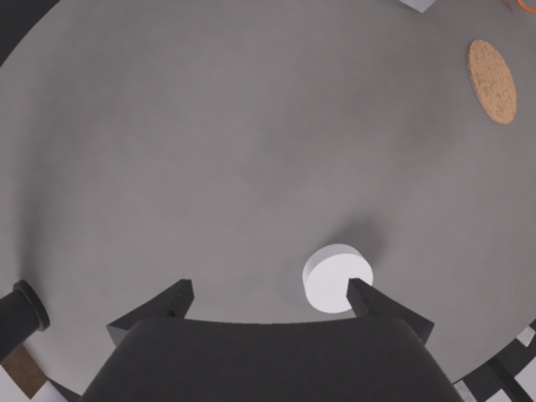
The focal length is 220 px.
> Give me the side offset to the coaster @ column 487, row 85, measured from the fingertips. (in millimetres) Return JSON. Count left as positive.
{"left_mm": -206}
> Give me the side offset to the cap @ column 333, row 276, measured from the fingertips. (in millimetres) Return JSON. Positive means left.
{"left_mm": -42}
> Give me the side offset to the point at column 279, row 126, measured from the fingertips. (in millimetres) Return JSON. Count left as positive.
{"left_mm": -6}
> Give me the side offset to the point at column 241, row 64, measured from the fingertips. (in millimetres) Return JSON. Count left as positive.
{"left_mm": 19}
> Give me the side offset to the point at column 310, row 186, measured from the fingertips. (in millimetres) Return JSON. Use signs: + is left.
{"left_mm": -26}
> How far in front of the tool tip does the coaster @ column 487, row 85 sit along the tool axis, ignoring sideways offset in millimetres? Return JSON.
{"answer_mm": 37}
